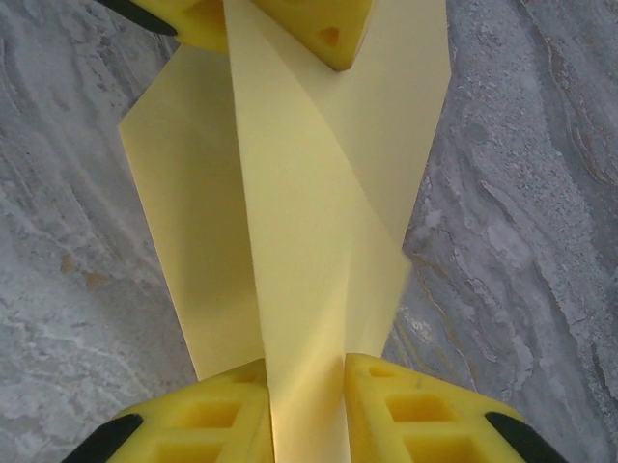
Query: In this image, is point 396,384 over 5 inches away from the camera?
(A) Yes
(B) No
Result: B
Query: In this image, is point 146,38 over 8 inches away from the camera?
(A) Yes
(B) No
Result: B
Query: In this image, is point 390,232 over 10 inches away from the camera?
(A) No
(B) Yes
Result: A
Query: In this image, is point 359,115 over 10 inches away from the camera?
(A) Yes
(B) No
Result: B
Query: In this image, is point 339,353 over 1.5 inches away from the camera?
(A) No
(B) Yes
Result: B
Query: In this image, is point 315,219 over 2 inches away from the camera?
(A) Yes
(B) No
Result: A
